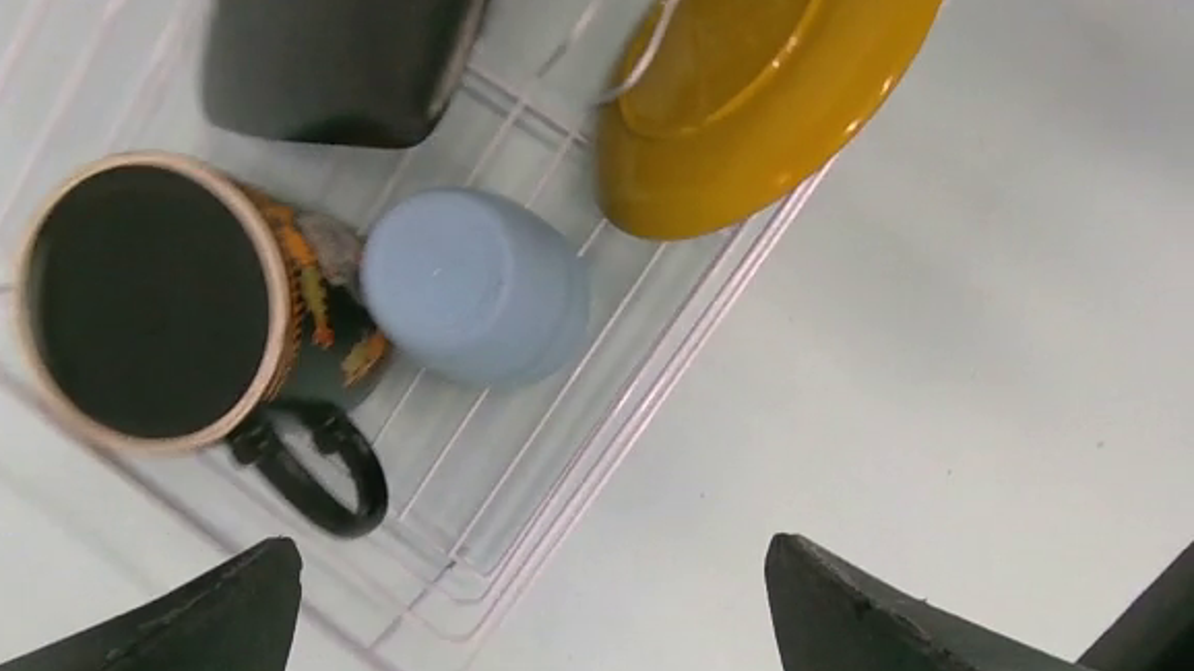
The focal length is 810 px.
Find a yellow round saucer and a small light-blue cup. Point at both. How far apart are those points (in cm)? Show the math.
Yellow round saucer: pixel (783, 48), depth ≈ 26.0 cm
Small light-blue cup: pixel (476, 285), depth ≈ 26.7 cm
Offset across the image ≈ 12.6 cm
Depth offset = 26.7 − 26.0 = 0.7 cm
Total distance = √(offset across the image² + depth offset²) = √(12.6² + 0.7²) = 12.6 cm
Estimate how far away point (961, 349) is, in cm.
36.1
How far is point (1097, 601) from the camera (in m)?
0.36
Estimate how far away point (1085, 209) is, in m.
0.35
